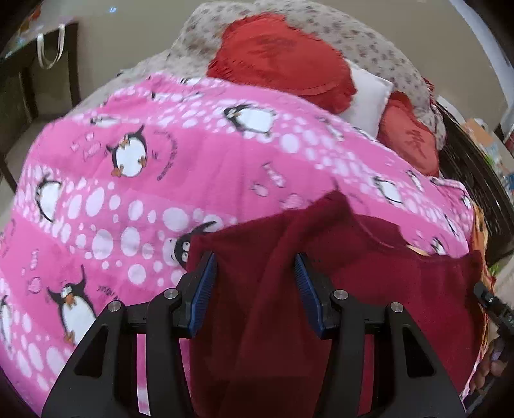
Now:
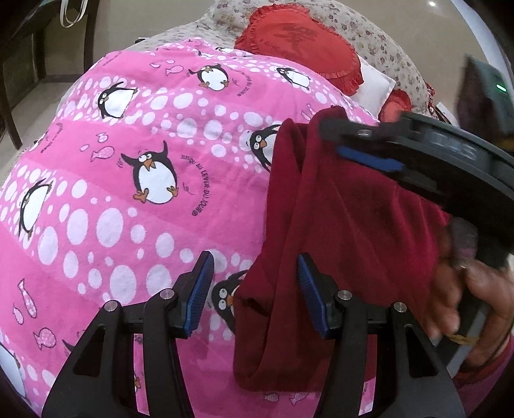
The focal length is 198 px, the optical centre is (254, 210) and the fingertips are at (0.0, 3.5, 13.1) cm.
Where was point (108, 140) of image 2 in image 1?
[37, 266]
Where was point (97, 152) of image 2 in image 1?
[30, 284]
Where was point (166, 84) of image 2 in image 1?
[85, 173]
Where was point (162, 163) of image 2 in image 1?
[82, 298]
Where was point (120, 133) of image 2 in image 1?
[45, 255]
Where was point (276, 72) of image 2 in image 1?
[222, 118]
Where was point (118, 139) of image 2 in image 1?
[43, 266]
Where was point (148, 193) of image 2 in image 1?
[74, 335]
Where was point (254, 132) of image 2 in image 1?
[179, 240]
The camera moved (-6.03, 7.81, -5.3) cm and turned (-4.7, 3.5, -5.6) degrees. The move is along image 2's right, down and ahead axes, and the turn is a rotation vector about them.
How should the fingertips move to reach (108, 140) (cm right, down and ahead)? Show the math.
In image 1: (37, 266)
Lens distortion: too large to triangulate
Depth by eye ≈ 12.2 cm
Right of the camera ≈ -11.9 cm
Down from the camera ≈ -5.8 cm
Offset = (right, down, depth) - fingertips = (-11.9, -5.8, 12.2) - (0.0, 3.5, 13.1) = (-11.9, -9.3, -0.9) cm
Would closing now pinch that exact spot? no
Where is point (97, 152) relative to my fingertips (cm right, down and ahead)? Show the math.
In image 1: (30, 284)
Lens distortion: too large to triangulate
Depth by eye ≈ 11.2 cm
Right of the camera ≈ -12.1 cm
Down from the camera ≈ -4.4 cm
Offset = (right, down, depth) - fingertips = (-12.1, -4.4, 11.2) - (0.0, 3.5, 13.1) = (-12.1, -7.9, -1.9) cm
Would closing now pinch that exact spot? no
